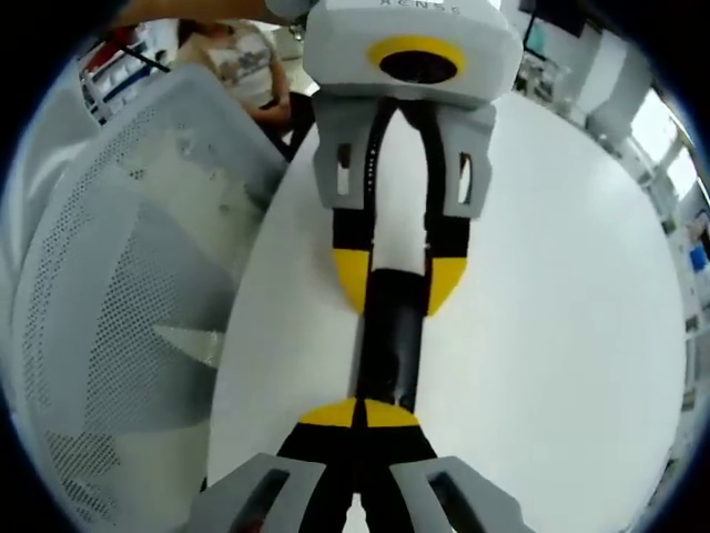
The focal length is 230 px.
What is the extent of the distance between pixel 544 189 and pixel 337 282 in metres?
0.280

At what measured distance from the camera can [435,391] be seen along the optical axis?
14.1cm

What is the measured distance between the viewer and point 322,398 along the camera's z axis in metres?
0.141

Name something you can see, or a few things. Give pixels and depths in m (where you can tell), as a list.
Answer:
- white table [554, 333]: 0.150 m
- remote [391, 333]: 0.145 m
- chair [112, 279]
- person [239, 56]

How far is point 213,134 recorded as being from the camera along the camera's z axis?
0.141 metres

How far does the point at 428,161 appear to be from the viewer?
113mm

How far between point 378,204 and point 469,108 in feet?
0.384

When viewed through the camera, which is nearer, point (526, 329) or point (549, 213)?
point (526, 329)

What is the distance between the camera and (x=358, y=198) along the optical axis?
0.392 feet

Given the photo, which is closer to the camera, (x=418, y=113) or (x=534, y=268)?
(x=418, y=113)

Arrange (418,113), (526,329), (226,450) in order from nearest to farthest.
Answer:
(418,113) → (226,450) → (526,329)

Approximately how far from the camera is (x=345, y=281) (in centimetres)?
14.4

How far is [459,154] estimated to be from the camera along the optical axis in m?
0.097

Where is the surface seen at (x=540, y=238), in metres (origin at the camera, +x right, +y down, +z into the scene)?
(0.187, -0.049, 0.182)

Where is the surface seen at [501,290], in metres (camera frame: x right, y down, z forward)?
(0.117, 0.004, 0.164)

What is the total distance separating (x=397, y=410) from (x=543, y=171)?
34.6 cm

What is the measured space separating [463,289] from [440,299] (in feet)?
0.118

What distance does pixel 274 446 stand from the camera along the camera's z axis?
12.7 centimetres
